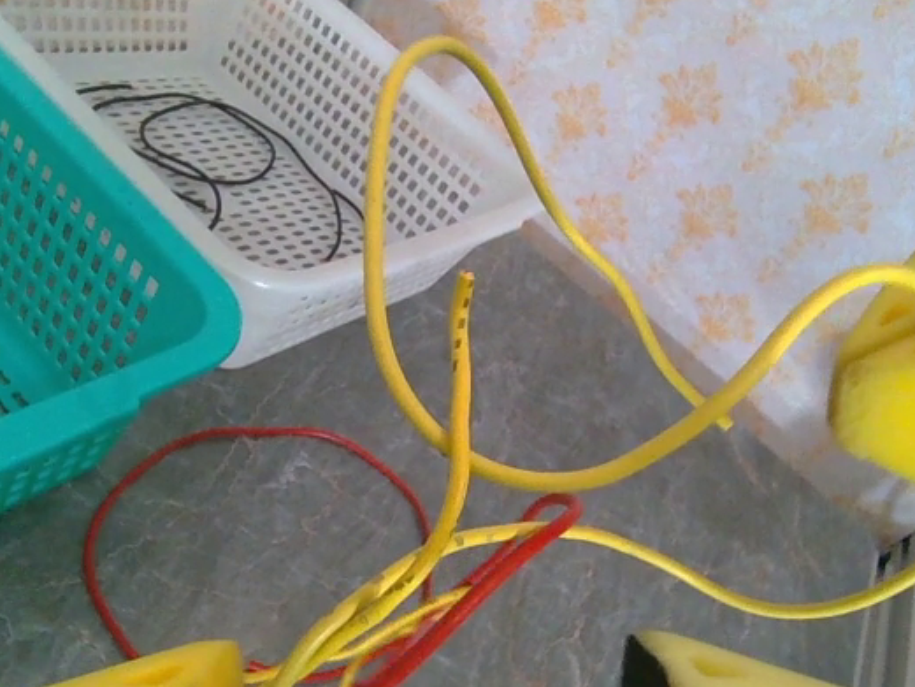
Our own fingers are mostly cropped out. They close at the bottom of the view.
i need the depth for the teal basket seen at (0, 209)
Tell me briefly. 31.4 centimetres from the camera.
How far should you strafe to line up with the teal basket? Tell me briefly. Around 19.9 centimetres left.
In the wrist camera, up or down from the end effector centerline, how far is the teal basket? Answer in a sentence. Offset is 2.0 centimetres up.
